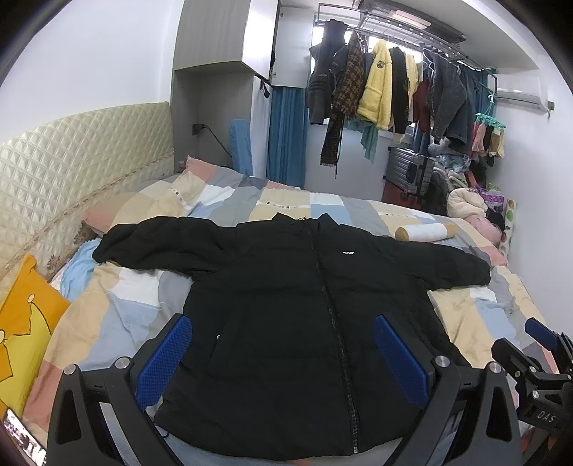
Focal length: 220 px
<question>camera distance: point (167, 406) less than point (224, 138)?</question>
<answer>yes</answer>
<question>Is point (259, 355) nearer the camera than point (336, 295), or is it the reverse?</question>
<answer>point (259, 355)</answer>
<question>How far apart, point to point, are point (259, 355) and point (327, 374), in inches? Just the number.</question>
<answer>4.6</answer>
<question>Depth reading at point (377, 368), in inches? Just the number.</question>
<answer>12.2</answer>
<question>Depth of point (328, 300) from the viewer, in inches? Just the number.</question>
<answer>18.1</answer>
